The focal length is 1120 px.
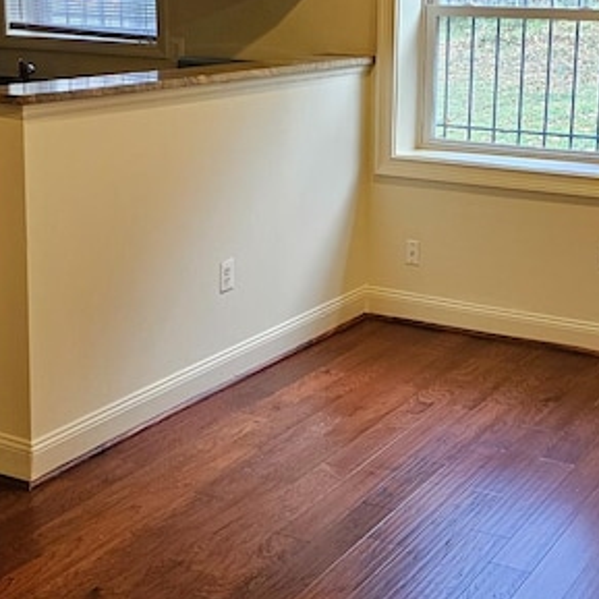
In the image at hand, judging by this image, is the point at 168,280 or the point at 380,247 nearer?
the point at 168,280

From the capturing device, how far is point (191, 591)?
288 cm

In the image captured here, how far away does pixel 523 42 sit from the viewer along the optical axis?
15.2 ft

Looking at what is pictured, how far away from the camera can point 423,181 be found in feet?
15.9

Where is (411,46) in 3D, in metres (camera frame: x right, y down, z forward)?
(0.49, -1.10, 4.82)

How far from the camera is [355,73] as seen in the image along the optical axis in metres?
4.72

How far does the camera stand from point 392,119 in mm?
4833

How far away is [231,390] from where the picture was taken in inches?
166

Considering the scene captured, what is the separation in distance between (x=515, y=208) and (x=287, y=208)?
3.18 feet

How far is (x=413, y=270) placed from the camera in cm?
497

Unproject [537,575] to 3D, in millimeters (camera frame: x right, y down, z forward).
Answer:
(626, 720, 2958)

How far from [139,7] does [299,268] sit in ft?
5.54

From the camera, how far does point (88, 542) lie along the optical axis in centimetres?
313

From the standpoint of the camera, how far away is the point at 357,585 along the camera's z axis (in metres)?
2.91

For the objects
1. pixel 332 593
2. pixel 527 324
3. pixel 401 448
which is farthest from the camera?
pixel 527 324

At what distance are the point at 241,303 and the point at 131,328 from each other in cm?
63

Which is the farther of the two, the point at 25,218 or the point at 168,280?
the point at 168,280

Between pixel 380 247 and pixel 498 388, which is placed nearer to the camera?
pixel 498 388

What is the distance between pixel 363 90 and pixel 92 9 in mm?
1595

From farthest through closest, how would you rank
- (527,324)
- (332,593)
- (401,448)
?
1. (527,324)
2. (401,448)
3. (332,593)

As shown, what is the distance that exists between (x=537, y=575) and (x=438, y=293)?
2106mm

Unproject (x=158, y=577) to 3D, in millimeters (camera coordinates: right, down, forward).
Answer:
(-355, 704, 2949)

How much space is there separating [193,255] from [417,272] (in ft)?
4.39
